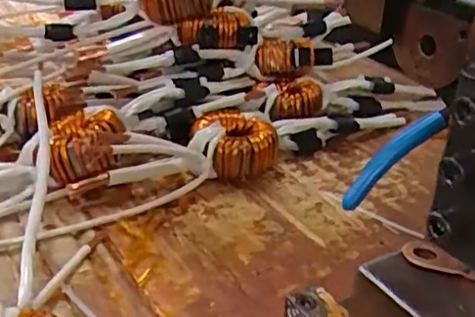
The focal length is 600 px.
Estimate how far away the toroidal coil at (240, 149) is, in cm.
56.3
